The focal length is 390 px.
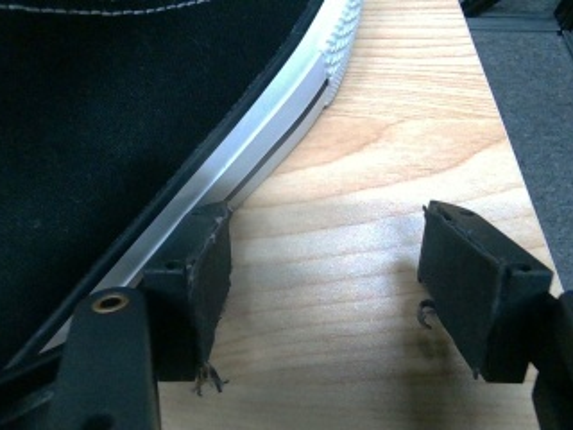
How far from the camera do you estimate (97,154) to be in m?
0.08

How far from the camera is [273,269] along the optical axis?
11.1 centimetres

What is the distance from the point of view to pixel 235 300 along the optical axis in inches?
4.20

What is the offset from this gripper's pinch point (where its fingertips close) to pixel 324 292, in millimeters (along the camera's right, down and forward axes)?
(1, 15, -5)

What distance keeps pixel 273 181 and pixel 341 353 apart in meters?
0.06

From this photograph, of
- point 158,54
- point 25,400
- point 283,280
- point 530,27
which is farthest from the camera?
point 530,27

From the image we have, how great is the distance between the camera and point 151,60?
0.08 meters

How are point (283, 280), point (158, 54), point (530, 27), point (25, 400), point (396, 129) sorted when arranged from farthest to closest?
point (530, 27), point (396, 129), point (283, 280), point (158, 54), point (25, 400)

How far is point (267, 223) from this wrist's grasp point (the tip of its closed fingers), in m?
0.02

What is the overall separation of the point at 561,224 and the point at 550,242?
0.06 meters

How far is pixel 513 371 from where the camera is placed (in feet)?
0.23

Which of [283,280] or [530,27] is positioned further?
[530,27]

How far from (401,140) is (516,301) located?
7.8 cm

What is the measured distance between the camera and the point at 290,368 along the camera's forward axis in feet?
0.32

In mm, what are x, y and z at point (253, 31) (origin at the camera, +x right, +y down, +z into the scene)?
(-9, -48, 101)

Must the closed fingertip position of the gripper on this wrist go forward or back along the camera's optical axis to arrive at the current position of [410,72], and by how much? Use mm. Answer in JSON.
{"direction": "forward", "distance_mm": 37}

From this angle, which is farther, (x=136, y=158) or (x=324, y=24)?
(x=324, y=24)

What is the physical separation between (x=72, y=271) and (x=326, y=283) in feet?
0.21

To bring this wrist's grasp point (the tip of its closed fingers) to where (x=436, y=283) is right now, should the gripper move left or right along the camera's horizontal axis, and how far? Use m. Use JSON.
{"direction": "right", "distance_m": 0.024}

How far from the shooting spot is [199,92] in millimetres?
95

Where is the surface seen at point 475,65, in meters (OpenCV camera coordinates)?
(0.074, -0.059, 0.152)

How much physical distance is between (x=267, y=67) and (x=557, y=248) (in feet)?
2.89

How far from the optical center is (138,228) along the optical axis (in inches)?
3.84

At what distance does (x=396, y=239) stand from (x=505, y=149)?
0.05 m

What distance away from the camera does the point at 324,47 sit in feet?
0.38

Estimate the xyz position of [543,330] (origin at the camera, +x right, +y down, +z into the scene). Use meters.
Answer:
(0.044, 0.020, 0.066)

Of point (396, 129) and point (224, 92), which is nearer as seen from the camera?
point (224, 92)
